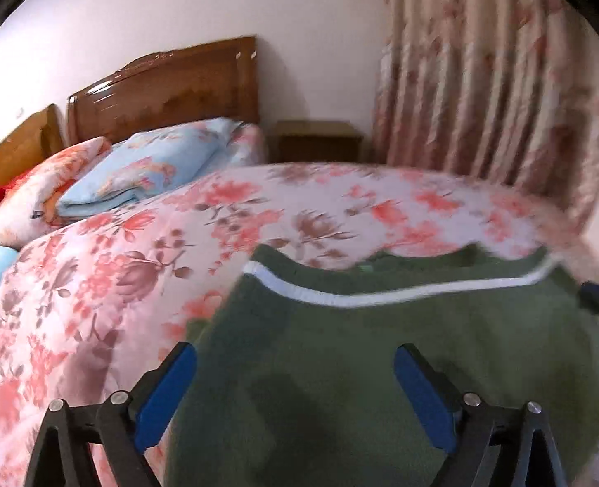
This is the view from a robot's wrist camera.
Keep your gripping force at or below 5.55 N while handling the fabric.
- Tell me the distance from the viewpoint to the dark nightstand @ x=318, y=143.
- 51.1 inches
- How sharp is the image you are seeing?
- Somewhat soft and blurry
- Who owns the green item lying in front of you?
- I can't tell who owns it from the photo.
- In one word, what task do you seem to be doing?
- Folding
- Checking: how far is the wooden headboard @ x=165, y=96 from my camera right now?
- 47.9 inches
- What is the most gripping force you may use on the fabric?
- 5.55 N
